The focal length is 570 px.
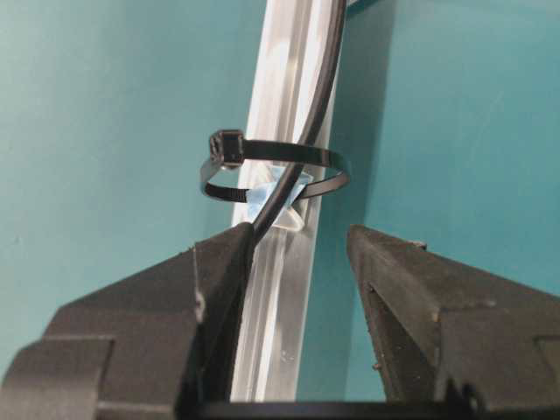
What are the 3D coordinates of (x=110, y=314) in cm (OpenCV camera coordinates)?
(-2.3, 1.3, 7.8)

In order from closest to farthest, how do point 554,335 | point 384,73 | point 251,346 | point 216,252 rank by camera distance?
point 554,335 → point 216,252 → point 251,346 → point 384,73

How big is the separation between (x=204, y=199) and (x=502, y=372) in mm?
166

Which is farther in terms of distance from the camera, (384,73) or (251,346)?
(384,73)

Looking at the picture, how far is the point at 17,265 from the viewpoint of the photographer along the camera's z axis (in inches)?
8.36

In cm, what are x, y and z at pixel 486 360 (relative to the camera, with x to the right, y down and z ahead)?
(2.6, 1.8, 7.0)

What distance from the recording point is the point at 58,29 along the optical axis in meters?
0.230

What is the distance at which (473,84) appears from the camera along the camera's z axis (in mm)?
240

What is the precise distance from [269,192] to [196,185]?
4.9 centimetres

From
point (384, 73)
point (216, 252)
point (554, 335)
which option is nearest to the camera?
point (554, 335)

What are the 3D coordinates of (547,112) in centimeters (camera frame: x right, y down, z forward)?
(11.5, -4.5, 24.0)

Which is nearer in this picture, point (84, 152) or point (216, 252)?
point (216, 252)

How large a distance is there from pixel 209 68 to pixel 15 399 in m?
0.187

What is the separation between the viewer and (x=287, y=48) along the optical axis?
0.713 ft

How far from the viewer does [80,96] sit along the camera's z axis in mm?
226

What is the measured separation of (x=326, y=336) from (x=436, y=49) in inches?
5.09

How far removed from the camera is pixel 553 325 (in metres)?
0.077

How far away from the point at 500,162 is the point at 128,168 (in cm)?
15.1

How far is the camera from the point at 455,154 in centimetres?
23.4

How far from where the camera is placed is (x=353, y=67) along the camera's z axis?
238mm

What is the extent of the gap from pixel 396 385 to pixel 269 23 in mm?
155

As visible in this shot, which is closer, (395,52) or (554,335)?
(554,335)

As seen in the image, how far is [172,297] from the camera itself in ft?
0.280
